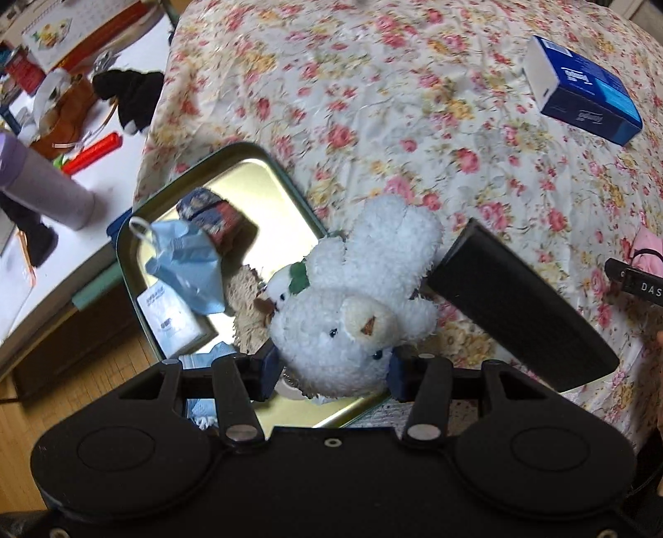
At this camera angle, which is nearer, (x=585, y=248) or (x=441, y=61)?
(x=585, y=248)

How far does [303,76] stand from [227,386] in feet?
0.976

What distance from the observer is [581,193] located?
231mm

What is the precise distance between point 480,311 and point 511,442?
17.2 centimetres

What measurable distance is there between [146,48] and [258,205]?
46.1 centimetres

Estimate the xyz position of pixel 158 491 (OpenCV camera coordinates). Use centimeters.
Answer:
(-3.2, 4.0, 3.8)

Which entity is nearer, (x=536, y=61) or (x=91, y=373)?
(x=536, y=61)

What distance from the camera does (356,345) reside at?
0.376ft

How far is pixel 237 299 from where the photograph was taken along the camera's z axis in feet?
0.885

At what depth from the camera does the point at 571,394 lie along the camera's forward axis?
0.662 ft

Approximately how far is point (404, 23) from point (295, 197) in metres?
0.246

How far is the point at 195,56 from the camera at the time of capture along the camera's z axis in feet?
1.029

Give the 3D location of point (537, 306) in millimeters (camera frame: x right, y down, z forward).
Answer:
(133, 24, 170)

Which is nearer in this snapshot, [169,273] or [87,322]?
[169,273]

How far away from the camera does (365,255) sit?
0.139 meters

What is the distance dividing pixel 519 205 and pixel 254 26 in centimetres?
36.0

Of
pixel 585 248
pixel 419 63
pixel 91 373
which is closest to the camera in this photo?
pixel 585 248

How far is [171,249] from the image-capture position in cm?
23.0

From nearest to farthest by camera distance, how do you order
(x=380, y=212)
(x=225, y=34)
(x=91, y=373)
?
(x=380, y=212) < (x=225, y=34) < (x=91, y=373)

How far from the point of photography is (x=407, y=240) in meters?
0.141

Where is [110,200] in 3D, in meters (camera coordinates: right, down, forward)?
(-0.299, -0.093, 0.325)

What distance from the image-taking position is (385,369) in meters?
0.119

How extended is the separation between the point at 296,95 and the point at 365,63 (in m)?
0.080
